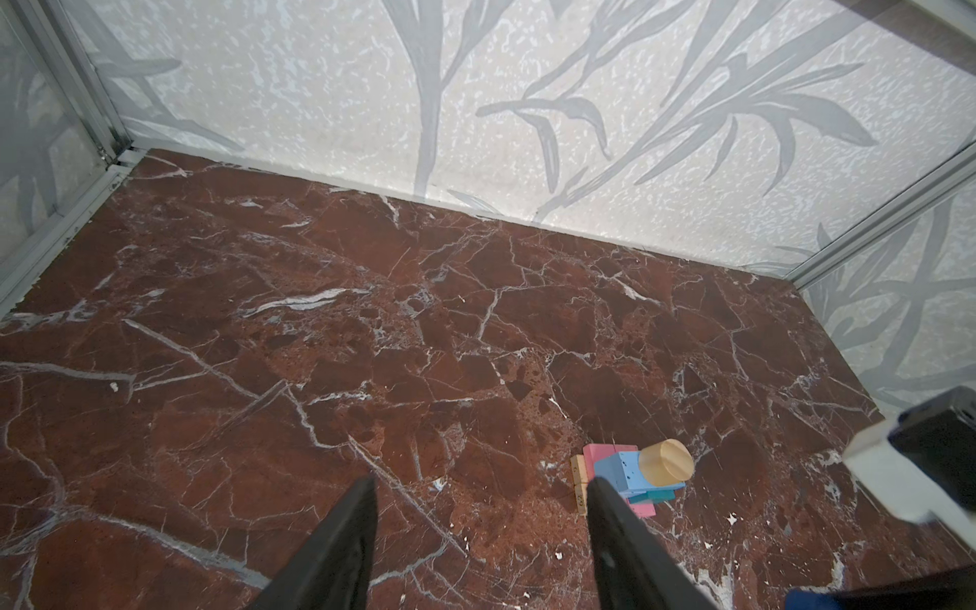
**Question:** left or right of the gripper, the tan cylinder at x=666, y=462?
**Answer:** right

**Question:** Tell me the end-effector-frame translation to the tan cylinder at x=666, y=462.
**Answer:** right by 14.7 cm, down by 14.2 cm and forward by 12.9 cm

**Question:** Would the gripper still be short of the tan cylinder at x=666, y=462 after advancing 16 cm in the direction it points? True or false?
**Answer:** false

